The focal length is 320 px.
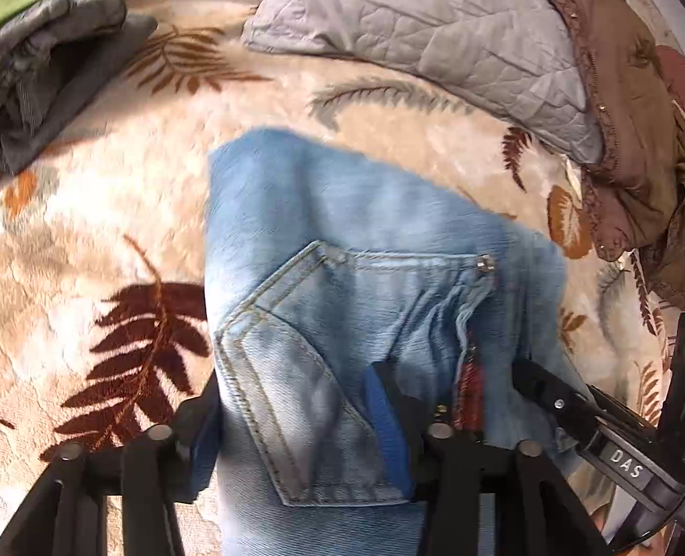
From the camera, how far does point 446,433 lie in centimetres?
7.5

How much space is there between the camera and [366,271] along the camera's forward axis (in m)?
0.127

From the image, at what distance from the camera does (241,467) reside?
85 millimetres

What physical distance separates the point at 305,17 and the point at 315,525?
390mm

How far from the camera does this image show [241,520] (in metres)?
0.079

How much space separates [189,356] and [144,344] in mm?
24

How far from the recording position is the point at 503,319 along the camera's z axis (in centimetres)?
13.6

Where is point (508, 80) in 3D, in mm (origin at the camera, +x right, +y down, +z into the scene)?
(210, -237, 294)

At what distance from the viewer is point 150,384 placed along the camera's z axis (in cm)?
12.4

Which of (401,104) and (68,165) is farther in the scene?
(401,104)

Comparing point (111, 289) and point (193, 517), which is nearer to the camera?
point (193, 517)

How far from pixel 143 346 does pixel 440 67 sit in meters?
0.388

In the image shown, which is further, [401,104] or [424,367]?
[401,104]

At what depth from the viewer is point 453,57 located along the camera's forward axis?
0.279m

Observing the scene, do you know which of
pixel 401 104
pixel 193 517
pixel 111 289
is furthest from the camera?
pixel 401 104

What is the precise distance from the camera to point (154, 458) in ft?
0.186

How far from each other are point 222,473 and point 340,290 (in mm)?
80

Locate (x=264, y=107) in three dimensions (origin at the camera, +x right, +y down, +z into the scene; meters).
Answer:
(-0.059, -0.140, 0.227)

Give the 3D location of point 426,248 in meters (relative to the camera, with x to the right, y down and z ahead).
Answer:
(0.037, -0.013, 0.137)

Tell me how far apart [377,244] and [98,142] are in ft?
0.669

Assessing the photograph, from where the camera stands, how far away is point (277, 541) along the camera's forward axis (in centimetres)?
7.5

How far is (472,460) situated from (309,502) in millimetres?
54

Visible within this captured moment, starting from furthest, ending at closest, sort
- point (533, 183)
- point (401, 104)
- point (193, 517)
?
point (533, 183) → point (401, 104) → point (193, 517)
